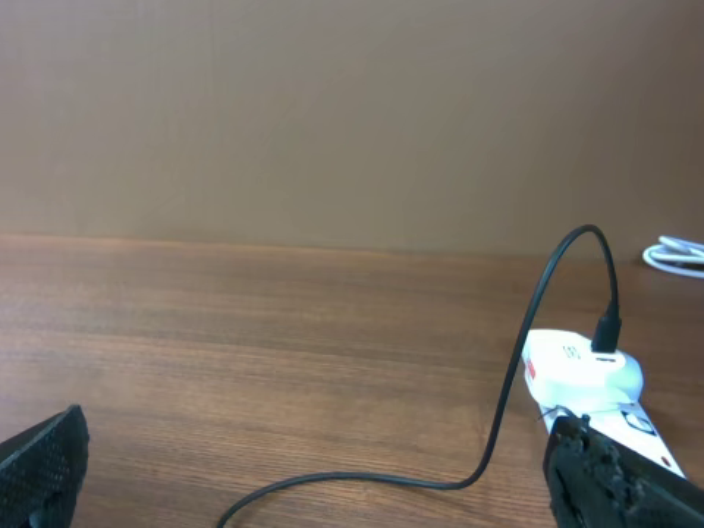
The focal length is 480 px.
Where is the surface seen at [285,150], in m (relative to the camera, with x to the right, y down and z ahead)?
(-0.085, -0.144, 0.597)

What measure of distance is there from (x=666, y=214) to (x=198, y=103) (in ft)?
1.93

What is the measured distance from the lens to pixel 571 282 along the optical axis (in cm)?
57.1

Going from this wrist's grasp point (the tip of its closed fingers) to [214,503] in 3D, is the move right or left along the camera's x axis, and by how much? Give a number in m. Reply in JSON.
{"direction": "left", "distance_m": 0.078}

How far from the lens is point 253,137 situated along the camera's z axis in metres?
0.59

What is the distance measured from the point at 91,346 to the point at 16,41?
41.7cm

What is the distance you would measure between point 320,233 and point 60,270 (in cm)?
33.5

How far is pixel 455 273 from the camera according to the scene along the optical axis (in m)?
0.58

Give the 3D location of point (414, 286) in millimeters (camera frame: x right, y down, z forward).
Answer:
(70, 26, 551)

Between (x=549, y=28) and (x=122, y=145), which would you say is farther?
(x=122, y=145)

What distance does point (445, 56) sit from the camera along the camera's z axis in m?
0.54

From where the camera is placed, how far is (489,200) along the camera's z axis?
0.61 meters

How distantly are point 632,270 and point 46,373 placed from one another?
64.8 centimetres

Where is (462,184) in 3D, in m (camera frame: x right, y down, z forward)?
(0.136, -0.099, 0.600)

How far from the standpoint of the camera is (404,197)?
613 mm

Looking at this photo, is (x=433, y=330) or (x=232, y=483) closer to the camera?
(x=232, y=483)

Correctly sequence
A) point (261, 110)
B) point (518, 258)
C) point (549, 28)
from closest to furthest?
point (549, 28) < point (261, 110) < point (518, 258)

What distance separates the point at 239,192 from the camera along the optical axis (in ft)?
2.05

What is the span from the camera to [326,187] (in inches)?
24.19

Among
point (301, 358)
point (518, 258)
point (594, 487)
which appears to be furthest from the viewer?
point (518, 258)

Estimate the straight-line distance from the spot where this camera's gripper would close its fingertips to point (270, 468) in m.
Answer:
0.25

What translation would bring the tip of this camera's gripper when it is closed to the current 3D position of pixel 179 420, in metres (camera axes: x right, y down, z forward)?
(-0.123, 0.084, 0.256)

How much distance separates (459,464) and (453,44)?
433mm

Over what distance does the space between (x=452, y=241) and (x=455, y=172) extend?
0.301 ft

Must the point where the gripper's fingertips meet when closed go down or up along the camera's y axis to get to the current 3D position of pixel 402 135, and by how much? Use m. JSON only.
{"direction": "up", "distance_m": 0.190}

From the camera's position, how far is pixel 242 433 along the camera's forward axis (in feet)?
1.12
